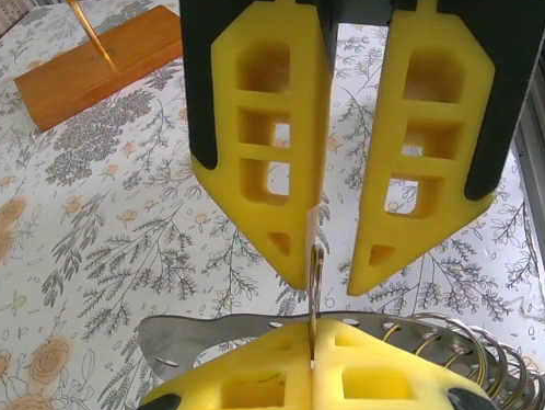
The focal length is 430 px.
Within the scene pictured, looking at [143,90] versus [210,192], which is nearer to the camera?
[210,192]

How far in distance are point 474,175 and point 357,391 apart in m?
0.046

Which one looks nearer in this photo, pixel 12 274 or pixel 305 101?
pixel 305 101

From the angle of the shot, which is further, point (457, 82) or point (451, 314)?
point (451, 314)

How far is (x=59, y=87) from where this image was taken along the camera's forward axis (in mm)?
505

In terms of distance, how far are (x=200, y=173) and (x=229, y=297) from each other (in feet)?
0.703

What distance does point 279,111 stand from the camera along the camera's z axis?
0.084 meters

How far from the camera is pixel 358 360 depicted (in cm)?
7.3

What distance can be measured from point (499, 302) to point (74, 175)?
14.88 inches

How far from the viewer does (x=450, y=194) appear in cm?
8.3

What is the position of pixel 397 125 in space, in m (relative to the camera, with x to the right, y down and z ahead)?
(0.024, -0.015, 0.079)

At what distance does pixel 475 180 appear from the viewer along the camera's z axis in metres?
0.081

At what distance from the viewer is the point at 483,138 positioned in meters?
0.078

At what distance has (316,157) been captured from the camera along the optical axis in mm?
91

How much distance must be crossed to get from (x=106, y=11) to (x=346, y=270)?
0.593m

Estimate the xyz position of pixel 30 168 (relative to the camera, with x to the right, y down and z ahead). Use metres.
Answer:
(-0.244, -0.038, 0.447)

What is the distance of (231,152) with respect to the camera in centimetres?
8.9
